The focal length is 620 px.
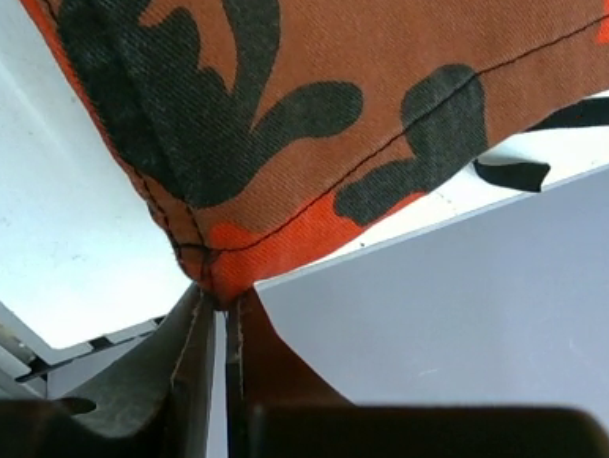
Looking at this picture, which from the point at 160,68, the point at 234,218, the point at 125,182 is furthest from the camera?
the point at 125,182

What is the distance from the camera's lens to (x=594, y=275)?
241 mm

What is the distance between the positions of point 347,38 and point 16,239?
0.367 ft

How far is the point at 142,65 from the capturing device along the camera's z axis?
0.117 m

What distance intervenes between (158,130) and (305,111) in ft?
0.115

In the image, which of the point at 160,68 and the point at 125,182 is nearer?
the point at 160,68

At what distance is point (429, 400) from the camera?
0.773 ft

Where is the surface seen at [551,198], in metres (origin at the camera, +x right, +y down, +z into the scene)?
(0.097, -0.012, 0.253)

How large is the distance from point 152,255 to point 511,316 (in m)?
0.138

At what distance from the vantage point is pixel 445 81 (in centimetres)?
16.0

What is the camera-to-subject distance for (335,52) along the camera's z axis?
0.455 ft

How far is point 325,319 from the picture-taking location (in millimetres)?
257

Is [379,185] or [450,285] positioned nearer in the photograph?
[379,185]

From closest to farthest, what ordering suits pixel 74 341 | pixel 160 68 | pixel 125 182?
pixel 160 68 → pixel 125 182 → pixel 74 341

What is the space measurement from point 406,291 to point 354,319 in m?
0.024

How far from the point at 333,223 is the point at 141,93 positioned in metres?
0.061

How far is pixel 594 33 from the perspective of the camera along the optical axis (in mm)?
169

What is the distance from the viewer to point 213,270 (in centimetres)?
14.1

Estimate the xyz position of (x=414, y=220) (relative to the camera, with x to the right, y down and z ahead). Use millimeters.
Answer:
(43, -3, 250)

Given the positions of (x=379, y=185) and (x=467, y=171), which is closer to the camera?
(x=379, y=185)

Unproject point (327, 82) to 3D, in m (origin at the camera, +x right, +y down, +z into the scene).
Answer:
(0.005, -0.033, 0.141)

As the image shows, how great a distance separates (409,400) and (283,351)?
0.494 feet

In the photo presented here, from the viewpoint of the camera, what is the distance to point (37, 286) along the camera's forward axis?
7.58 inches
